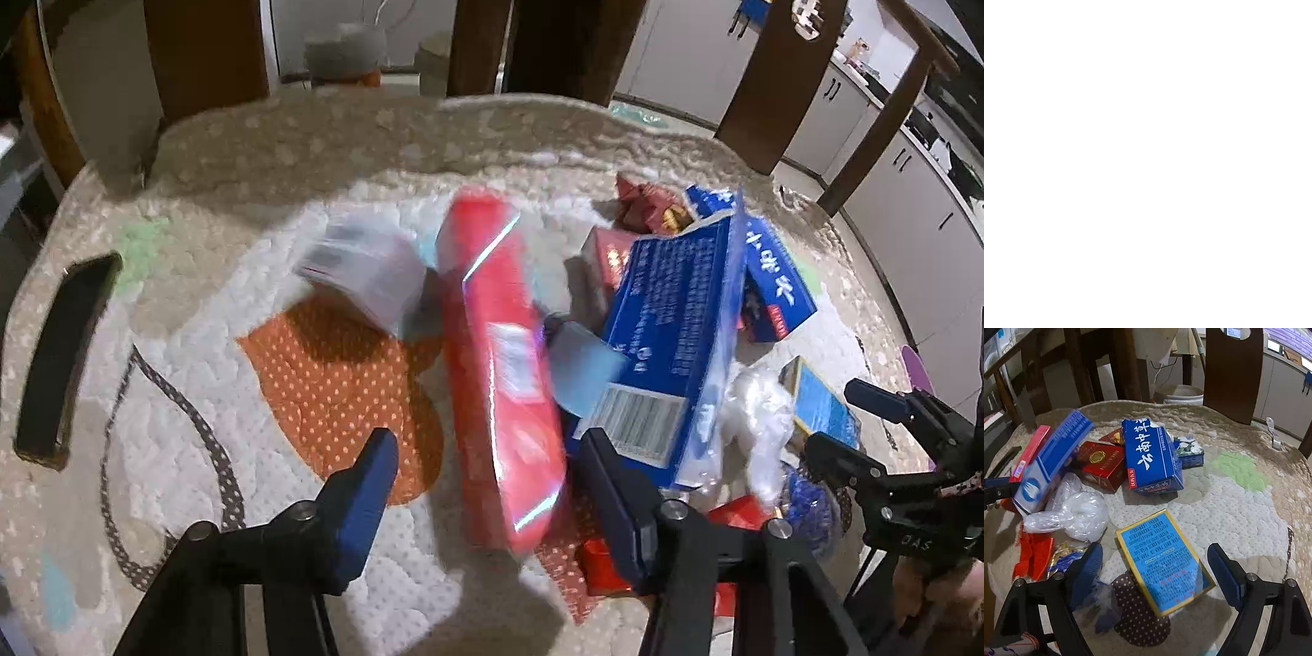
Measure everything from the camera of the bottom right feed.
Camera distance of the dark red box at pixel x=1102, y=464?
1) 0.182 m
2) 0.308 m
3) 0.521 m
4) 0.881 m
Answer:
1)
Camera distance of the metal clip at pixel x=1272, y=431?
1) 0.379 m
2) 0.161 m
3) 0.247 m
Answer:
3)
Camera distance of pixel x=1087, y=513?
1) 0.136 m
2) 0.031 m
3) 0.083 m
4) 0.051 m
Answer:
1)
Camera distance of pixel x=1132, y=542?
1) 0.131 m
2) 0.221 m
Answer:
1)
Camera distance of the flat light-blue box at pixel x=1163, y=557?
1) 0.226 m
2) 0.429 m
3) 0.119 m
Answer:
3)
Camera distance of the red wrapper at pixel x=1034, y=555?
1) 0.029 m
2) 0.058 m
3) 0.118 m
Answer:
3)
